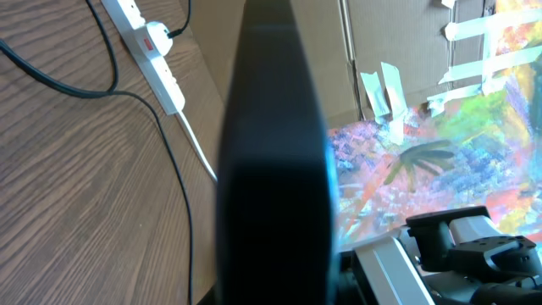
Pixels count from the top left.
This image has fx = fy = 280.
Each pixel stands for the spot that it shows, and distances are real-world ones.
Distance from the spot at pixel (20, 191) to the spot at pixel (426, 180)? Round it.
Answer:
Around 128 cm
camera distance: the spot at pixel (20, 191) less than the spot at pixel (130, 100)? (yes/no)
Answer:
Yes
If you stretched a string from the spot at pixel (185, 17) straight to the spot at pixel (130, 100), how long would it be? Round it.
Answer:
Around 46 cm
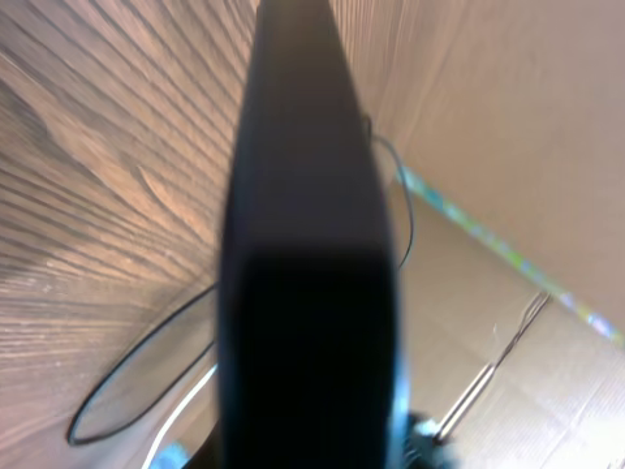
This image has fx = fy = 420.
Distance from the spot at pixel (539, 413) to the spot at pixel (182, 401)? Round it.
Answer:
Around 79 cm
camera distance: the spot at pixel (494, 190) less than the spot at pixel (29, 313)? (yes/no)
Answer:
No
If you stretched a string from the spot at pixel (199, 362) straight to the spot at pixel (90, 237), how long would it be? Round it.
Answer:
Around 41 cm
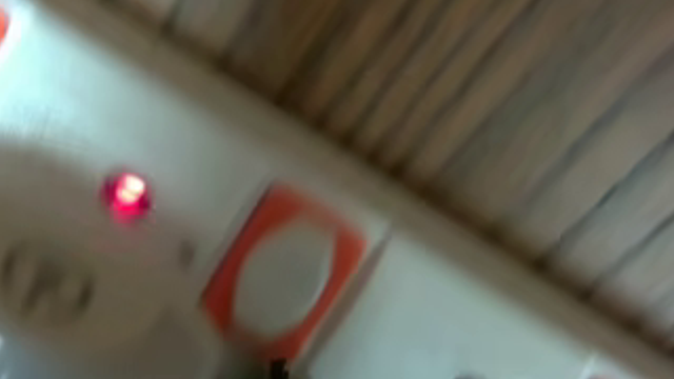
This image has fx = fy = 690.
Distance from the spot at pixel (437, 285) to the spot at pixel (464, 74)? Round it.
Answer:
Around 3 cm
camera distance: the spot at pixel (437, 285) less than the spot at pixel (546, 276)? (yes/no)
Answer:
Yes
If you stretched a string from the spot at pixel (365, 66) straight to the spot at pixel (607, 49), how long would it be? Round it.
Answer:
Around 3 cm
